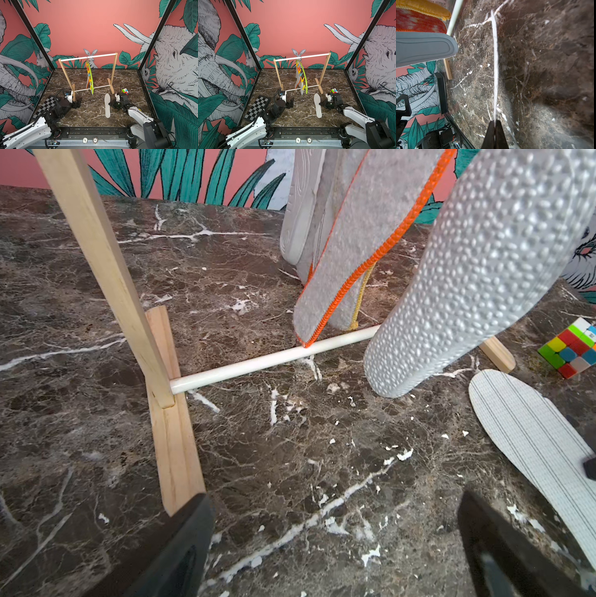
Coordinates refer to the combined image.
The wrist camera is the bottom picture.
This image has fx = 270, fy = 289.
Q: What's the vertical misalignment between the gripper heading and the dimpled insole at (489, 253), seen in the wrist cam?
[A] down 64 millimetres
[B] up 64 millimetres
A: B
Q: Need to align with the felt insole at (372, 220): what's my horizontal and vertical correction?
[A] right 30 millimetres, down 77 millimetres
[B] left 30 millimetres, down 77 millimetres
[C] left 30 millimetres, up 77 millimetres
[D] right 30 millimetres, up 77 millimetres
A: D
Q: Can you confirm the dimpled insole at (489, 253) lies to the right of the end effector?
[A] No
[B] Yes
A: B
Q: Compute the depth of the felt insole at (372, 220) in camera coordinates.
[A] 145 millimetres
[B] 207 millimetres
A: B
Q: How far ahead of the fingertips, along the gripper's axis, is the dimpled insole at (489, 253)?
[A] 180 millimetres
[B] 58 millimetres
[C] 102 millimetres
[D] 317 millimetres
A: C
